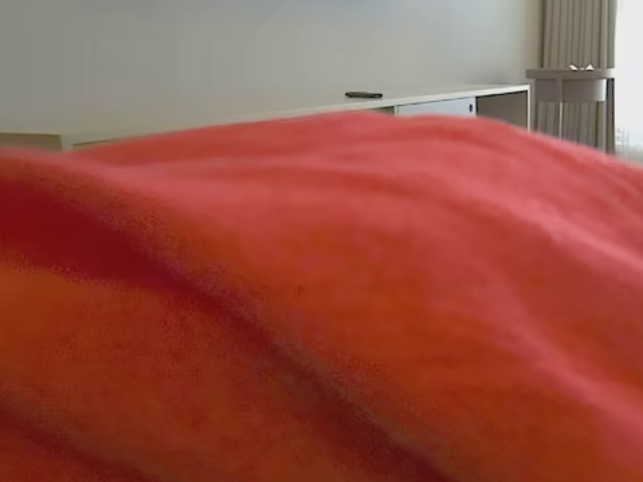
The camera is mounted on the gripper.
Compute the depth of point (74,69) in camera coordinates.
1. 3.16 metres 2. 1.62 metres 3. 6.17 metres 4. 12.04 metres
2. 1.62 metres
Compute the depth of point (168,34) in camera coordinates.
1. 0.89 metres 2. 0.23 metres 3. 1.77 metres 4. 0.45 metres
3. 1.77 metres
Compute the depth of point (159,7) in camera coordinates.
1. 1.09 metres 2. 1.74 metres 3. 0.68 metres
2. 1.74 metres
